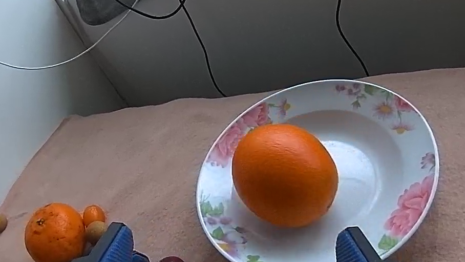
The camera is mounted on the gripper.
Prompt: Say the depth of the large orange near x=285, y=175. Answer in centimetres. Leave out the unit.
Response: 18.8

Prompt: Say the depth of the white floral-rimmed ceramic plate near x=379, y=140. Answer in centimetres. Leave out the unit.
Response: 22.7

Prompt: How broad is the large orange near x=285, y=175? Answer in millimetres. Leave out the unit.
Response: 71

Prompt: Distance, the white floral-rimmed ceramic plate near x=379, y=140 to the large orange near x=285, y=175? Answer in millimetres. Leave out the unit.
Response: 93

